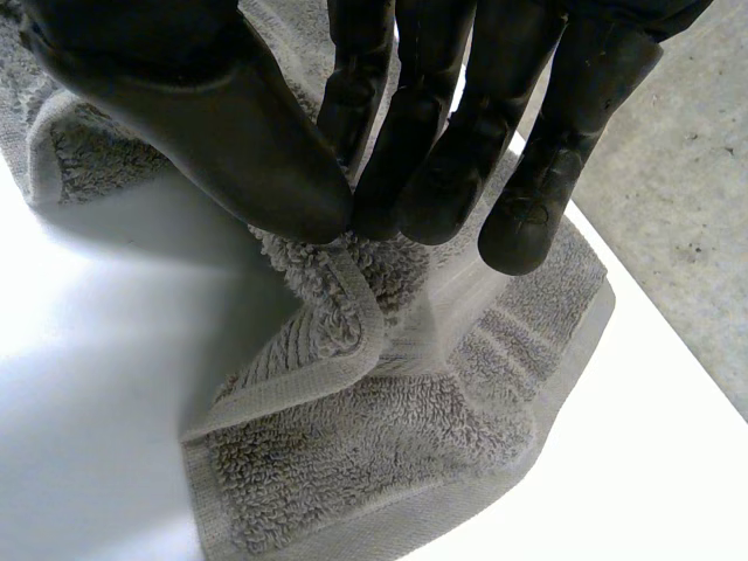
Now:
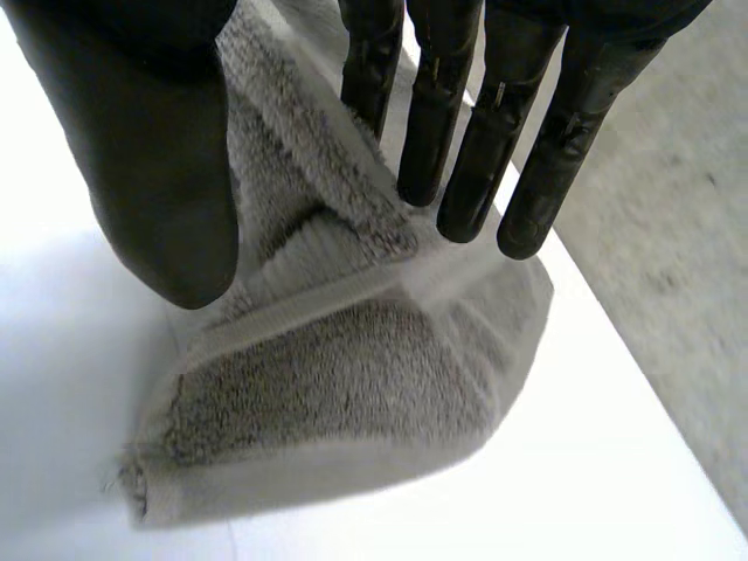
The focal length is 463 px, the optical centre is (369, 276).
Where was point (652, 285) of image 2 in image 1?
[682, 256]
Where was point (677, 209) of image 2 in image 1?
[699, 182]
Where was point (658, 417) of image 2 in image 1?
[700, 378]
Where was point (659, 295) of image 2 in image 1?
[690, 264]
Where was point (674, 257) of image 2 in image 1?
[701, 227]
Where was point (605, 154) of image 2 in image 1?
[625, 136]
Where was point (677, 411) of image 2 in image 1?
[717, 371]
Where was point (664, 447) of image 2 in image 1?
[709, 404]
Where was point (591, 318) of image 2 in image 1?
[628, 292]
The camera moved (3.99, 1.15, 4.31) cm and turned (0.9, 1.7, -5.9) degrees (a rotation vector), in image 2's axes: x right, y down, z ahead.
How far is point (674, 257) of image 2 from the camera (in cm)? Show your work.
In image 1: (701, 227)
Lens distortion: small
Without the rotation = (701, 227) rotated by (-0.9, -1.7, 5.9) degrees = (683, 268)
Shift in y = 268 - 257 = 11 px
Pixels from centre = 268 - 276 = -8 px
Depth = (focal length · move down - pixels from centre · move ahead) / shift = (463 · 1.15 - (-8) · 4.31) / 11 = (532.45 - (-34.48)) / 11 = 566.93 / 11 = 51.5 cm
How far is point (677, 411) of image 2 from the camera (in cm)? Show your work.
In image 1: (717, 371)
Lens distortion: small
Without the rotation = (717, 371) rotated by (-0.9, -1.7, 5.9) degrees = (686, 411)
Shift in x = 686 - 677 = 9 px, too small to triangulate
Depth by eye ≈ 51.3 cm
